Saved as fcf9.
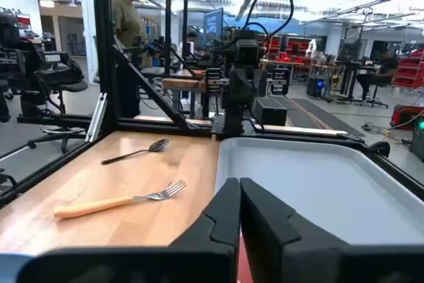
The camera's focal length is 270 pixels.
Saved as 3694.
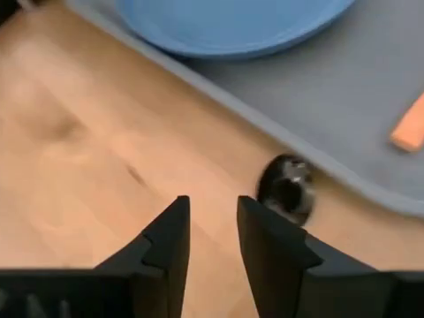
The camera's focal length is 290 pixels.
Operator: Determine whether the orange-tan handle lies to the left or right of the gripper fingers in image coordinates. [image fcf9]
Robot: Left.
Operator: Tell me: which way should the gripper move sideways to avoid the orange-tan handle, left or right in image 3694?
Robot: Left.
